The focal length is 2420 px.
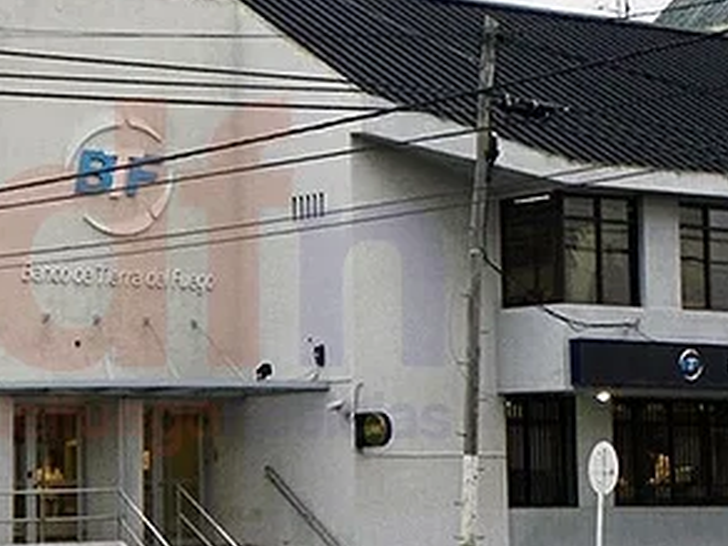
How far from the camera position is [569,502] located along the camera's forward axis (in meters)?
39.4

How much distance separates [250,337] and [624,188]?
639 centimetres

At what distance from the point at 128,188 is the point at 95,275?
1.55 meters

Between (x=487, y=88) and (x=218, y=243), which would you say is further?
(x=218, y=243)

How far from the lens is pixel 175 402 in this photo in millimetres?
38510

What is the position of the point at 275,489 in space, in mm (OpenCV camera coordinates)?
(-1384, 3396, 37919)

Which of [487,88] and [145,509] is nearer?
[487,88]

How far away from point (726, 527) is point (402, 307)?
24.9 ft

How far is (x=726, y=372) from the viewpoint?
38610mm

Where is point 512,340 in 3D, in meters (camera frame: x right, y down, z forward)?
(2.31, 1.05, 37.99)

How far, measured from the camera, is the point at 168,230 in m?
38.7

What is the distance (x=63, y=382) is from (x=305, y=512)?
4.22 m

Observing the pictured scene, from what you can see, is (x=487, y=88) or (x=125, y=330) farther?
(x=125, y=330)

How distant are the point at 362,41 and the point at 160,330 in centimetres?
601

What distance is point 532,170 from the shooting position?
36.8 metres

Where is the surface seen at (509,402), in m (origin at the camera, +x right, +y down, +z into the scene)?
(2.32, 2.06, 38.78)

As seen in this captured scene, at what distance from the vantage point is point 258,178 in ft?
128

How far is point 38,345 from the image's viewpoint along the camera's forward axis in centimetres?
3692

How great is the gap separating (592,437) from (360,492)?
16.5ft

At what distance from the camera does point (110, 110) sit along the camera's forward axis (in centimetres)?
3814

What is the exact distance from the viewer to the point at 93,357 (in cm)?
3747
